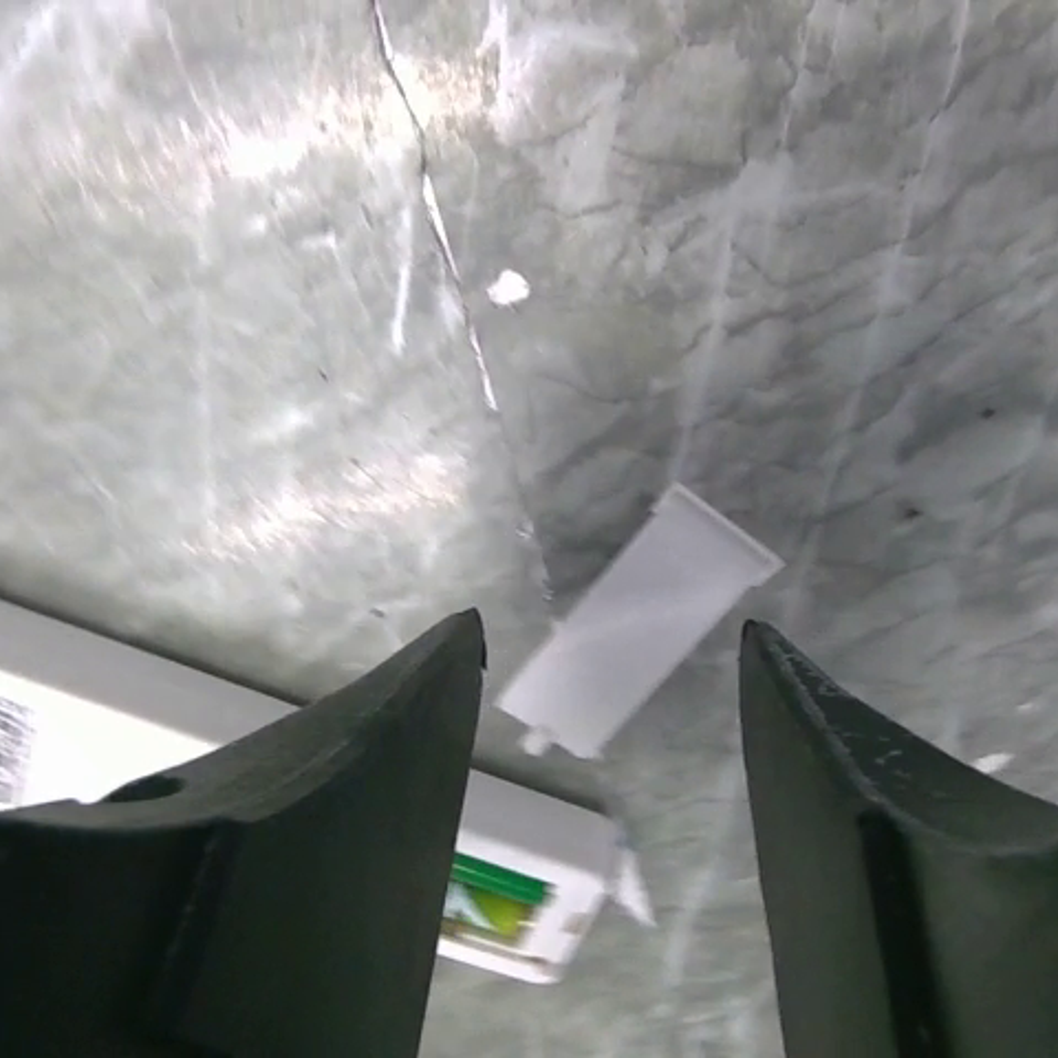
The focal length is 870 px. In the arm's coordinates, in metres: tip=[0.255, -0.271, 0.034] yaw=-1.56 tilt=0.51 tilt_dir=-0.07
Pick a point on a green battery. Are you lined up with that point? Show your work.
Green battery: at (494, 902)
Where the gripper would land: (611, 582)
Offset right in the picture ≈ -0.025 m
Offset up in the picture ≈ -0.066 m
Picture right, in the arm's axes = (cos(yaw), sin(yaw)) = (cos(-1.56), sin(-1.56)) = (0.011, -1.000)
Picture up, in the arm's axes = (-sin(yaw), cos(yaw)) = (1.000, 0.011)
Move = offset right × picture right + offset up × picture up = -0.025 × (0.011, -1.000) + (-0.066) × (1.000, 0.011) = (-0.066, 0.024) m
New position = tip + move = (0.255, -0.271) + (-0.066, 0.024) = (0.189, -0.247) m
Distance to move = √((-0.066)² + 0.024²) = 0.070 m
Lined up (within 0.02 m)? 0.070 ≥ 0.02, so no
